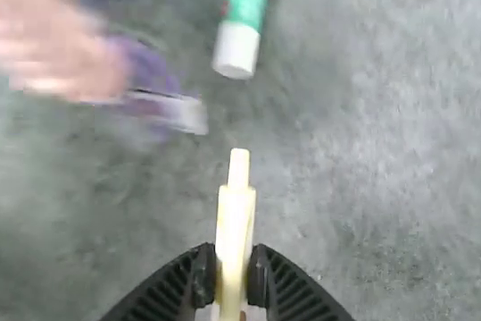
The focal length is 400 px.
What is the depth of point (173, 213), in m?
0.211
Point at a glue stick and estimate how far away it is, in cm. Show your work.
Position in the image: (244, 16)
Endpoints: (221, 22), (262, 29)
Span in pixels = √((262 − 221)² + (29 − 22)²) = 42 px
Physical span ≈ 2.1 cm
Distance from the camera = focal length × physical span / span in pixels = 400 × 2.1 / 42 = 20.0 cm
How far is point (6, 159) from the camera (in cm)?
20.9
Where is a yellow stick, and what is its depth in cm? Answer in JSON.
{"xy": [235, 208], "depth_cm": 12.1}
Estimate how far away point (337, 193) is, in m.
0.214
